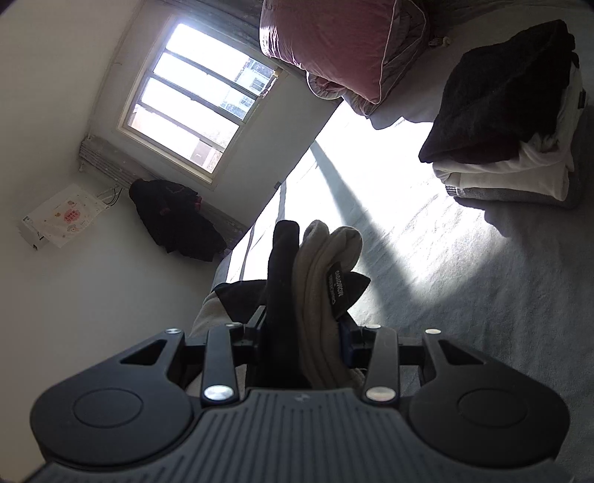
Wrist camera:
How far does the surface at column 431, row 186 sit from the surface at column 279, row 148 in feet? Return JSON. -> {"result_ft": 7.8}
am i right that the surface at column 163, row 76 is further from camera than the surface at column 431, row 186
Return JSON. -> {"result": true}
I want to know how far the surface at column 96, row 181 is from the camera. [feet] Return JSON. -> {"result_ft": 7.9}
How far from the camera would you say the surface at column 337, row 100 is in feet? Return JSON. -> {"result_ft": 7.0}
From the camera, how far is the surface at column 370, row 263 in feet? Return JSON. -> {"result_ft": 1.4}
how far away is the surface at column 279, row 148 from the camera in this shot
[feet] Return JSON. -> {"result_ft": 8.4}
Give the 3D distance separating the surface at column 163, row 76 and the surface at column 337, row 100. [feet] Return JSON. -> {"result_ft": 6.0}
